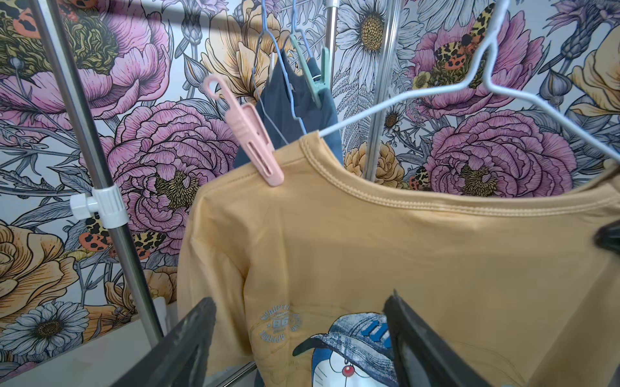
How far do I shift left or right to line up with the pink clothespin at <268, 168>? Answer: 3.0 centimetres to the left.
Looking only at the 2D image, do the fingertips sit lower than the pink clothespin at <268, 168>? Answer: Yes.
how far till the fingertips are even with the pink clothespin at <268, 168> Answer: Around 10.8 centimetres.
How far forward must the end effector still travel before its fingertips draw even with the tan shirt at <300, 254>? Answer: Around 11.0 centimetres.
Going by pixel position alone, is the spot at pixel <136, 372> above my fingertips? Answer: No.
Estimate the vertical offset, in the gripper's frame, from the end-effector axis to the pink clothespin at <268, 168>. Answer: 1.9 centimetres up.
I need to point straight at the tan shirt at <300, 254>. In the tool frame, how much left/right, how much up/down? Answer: 0.3 centimetres to the left / 7.2 centimetres down.
